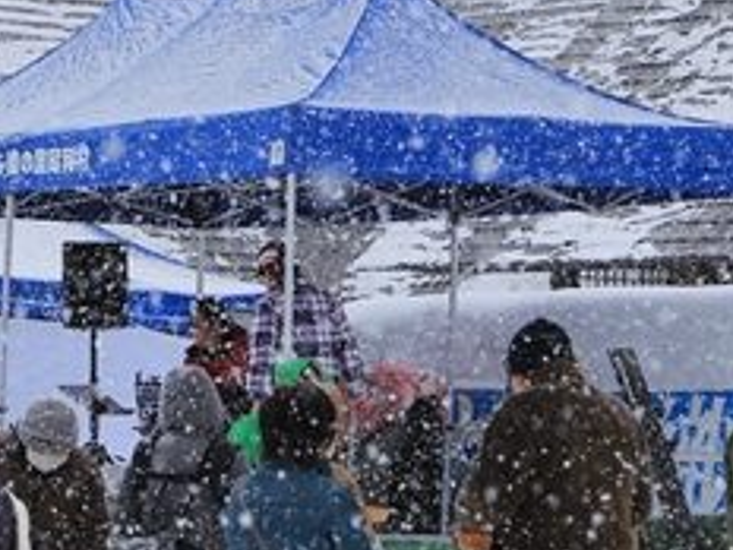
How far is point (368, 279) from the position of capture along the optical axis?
989 inches

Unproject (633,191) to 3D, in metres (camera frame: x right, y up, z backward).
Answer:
(1.33, 0.42, -16.47)

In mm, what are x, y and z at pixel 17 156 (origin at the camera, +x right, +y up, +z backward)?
(-1676, 569, -15793)

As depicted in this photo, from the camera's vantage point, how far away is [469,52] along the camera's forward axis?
50.3 feet

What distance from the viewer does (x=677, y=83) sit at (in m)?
25.2

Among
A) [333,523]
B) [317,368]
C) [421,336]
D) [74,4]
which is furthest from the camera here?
[74,4]

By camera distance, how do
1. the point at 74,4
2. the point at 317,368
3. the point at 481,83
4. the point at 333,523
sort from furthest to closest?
the point at 74,4 → the point at 481,83 → the point at 317,368 → the point at 333,523

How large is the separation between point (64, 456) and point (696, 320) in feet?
25.2

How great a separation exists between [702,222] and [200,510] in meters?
12.1

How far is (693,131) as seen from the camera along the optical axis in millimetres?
15284

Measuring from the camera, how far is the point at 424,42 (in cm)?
1522

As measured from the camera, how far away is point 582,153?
49.0 feet

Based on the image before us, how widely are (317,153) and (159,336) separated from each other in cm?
1205

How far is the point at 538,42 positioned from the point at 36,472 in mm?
16340

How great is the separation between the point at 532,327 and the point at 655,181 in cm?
605

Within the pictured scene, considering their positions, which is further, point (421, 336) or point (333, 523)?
point (421, 336)

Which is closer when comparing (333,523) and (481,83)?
(333,523)

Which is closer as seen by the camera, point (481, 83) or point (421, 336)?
point (481, 83)

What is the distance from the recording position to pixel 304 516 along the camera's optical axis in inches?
349

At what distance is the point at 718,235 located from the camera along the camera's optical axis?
74.2ft

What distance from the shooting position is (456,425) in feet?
61.5

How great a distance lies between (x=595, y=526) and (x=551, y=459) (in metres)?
0.22

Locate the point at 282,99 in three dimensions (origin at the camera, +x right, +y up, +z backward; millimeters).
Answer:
(-361, 757, -14231)
